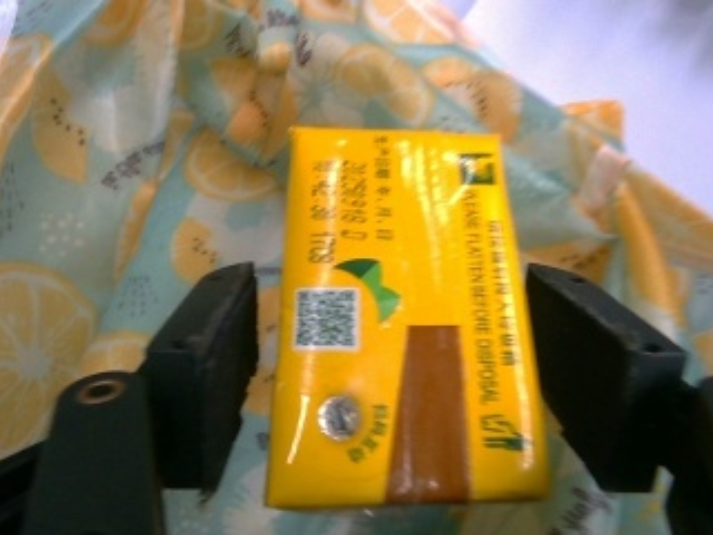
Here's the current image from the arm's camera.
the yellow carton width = 3.6 cm
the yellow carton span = 6.0 cm
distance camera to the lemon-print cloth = 12.9 cm
